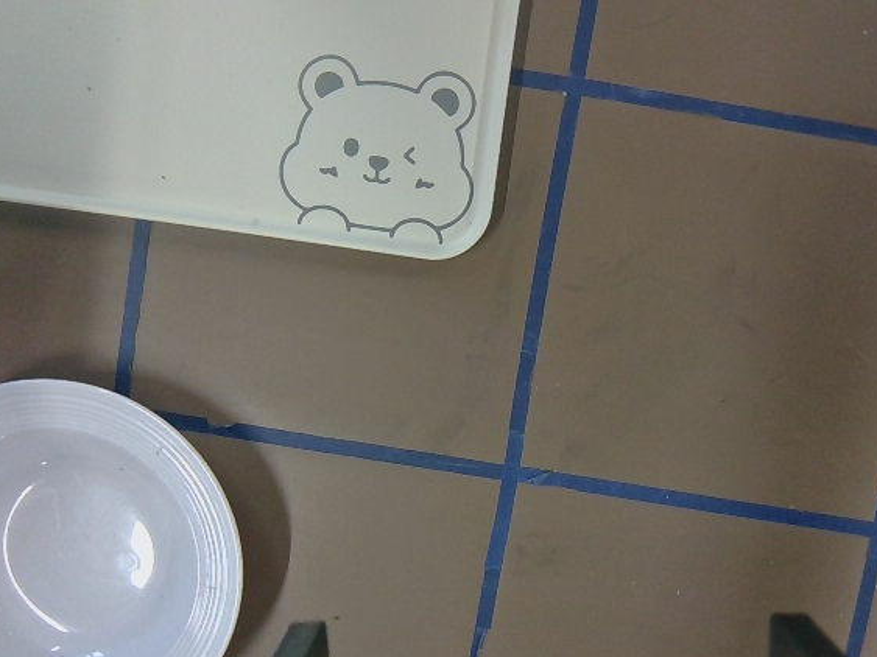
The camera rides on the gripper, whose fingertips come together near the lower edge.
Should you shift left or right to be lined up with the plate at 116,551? Left.
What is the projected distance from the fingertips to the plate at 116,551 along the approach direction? Approximately 28.0 cm.
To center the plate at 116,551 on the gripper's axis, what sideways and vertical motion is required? 24.5 cm to the left and 7.8 cm down.
